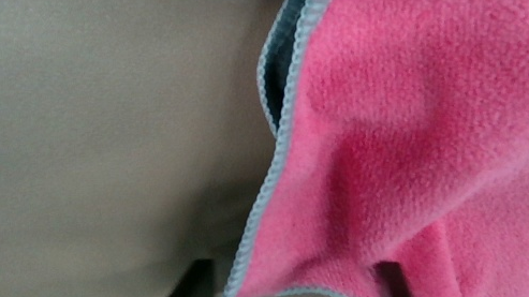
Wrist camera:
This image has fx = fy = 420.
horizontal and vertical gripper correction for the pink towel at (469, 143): 5 centimeters right, then 6 centimeters up
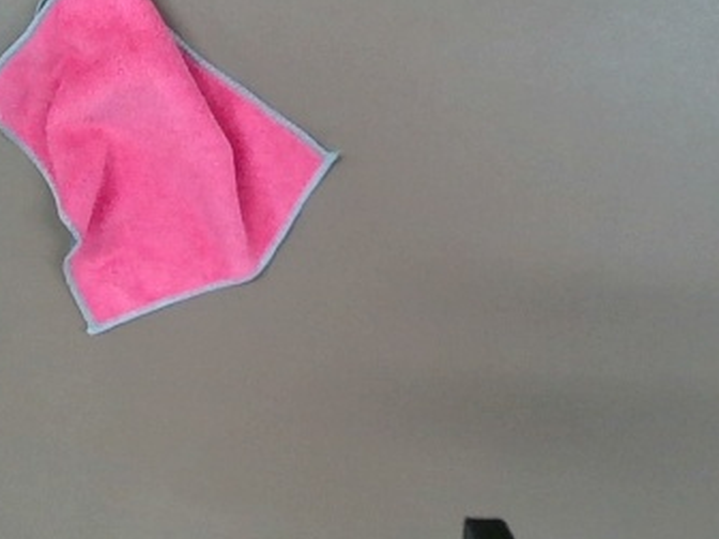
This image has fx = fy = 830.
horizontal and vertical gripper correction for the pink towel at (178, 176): 6 centimeters left, then 5 centimeters up
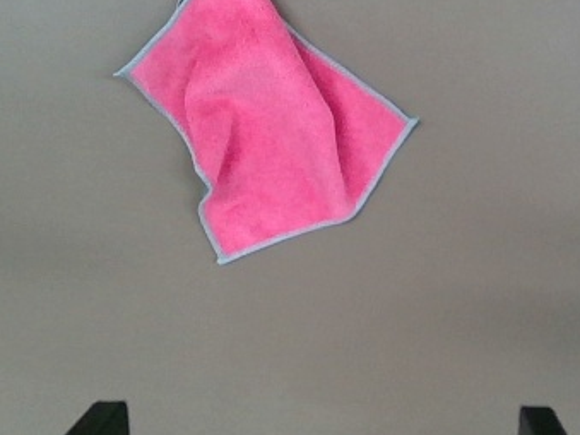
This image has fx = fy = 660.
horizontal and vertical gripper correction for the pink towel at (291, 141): 6 centimeters left, then 4 centimeters up
